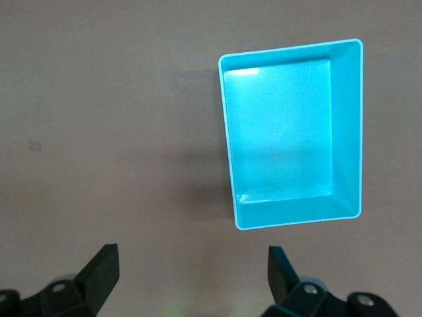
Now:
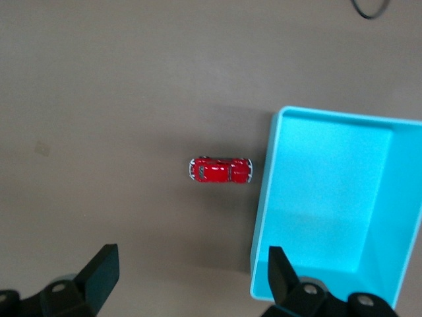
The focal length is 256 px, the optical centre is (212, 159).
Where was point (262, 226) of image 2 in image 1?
[230, 163]
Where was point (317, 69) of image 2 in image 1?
[253, 21]
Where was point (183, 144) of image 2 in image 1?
[154, 113]
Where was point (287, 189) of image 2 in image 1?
[253, 133]
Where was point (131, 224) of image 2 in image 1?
[126, 195]
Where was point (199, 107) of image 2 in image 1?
[159, 78]
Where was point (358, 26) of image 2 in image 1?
out of view
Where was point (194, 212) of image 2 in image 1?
[177, 172]
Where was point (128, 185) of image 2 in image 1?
[115, 161]
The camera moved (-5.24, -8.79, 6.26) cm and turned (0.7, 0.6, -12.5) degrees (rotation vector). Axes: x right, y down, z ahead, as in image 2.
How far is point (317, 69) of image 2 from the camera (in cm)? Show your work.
Match in image 1: (253, 21)
Lens distortion: small
Without the rotation = (253, 21) rotated by (-0.7, -0.6, 12.5) degrees = (278, 37)
Shift in x = 278 − 317 = -39 px
Pixels from centre = 278 − 212 = 66 px
Depth = (focal length × move right − pixels from centre × move ahead) / shift = (256 × (-5.24) − 66 × 6.26) / (-39) = (-1341.44 − 413.16) / (-39) = -1754.6 / (-39) = 45.0 cm
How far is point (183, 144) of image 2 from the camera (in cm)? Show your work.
Match in image 1: (154, 113)
Lens distortion: small
Without the rotation = (154, 113) rotated by (-0.7, -0.6, 12.5) degrees = (162, 104)
Shift in y = 104 − 144 = -40 px
Pixels from centre = 104 − 159 = -55 px
Depth = (focal length × move down − pixels from centre × move ahead) / shift = (256 × (-8.79) − (-55) × 6.26) / (-40) = (-2250.24 − (-344.3)) / (-40) = -1905.94 / (-40) = 47.6 cm
